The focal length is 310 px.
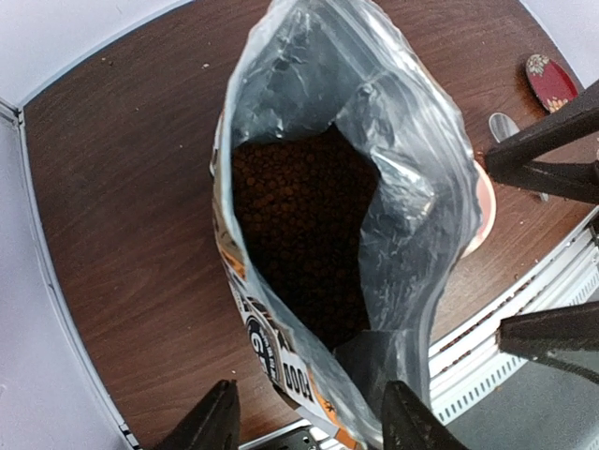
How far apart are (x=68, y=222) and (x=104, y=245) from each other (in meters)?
0.083

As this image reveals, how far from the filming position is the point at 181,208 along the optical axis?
0.403 meters

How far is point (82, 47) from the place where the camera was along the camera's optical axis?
42.3 cm

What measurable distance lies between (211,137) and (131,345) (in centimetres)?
31.4

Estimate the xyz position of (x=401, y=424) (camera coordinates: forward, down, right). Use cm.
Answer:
(6.8, 4.8, 2.4)

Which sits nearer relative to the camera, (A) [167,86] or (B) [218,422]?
(B) [218,422]

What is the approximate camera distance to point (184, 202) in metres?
0.404

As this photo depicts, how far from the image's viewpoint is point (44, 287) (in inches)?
15.57

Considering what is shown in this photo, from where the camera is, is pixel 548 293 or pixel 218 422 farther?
pixel 548 293

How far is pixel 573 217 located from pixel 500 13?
0.461 metres

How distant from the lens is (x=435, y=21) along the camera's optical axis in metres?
0.467

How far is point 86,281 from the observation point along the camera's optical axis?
1.257 feet

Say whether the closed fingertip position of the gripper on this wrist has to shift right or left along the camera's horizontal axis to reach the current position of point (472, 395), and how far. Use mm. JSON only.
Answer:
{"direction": "right", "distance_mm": 245}

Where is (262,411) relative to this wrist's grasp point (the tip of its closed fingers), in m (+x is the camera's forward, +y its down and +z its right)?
(0.282, 0.183, -0.061)

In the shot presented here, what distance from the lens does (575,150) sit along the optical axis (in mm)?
438

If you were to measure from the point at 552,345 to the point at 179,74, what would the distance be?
1.752 feet

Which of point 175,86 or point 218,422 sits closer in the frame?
point 218,422

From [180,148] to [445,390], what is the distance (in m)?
0.514

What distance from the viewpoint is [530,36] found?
483mm

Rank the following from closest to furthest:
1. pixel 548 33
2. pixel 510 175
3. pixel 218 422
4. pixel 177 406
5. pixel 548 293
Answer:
pixel 218 422, pixel 510 175, pixel 177 406, pixel 548 293, pixel 548 33

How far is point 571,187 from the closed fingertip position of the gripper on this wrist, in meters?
0.137

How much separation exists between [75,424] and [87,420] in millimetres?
27

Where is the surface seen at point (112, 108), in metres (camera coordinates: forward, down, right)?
(0.418, -0.204, -0.316)

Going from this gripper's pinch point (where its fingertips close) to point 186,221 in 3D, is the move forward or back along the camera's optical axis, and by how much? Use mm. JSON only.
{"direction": "forward", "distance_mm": 308}

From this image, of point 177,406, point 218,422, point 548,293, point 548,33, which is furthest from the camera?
point 548,33

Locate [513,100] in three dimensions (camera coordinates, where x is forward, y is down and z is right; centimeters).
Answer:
(45.3, -24.2, 37.3)

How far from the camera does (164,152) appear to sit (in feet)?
1.350
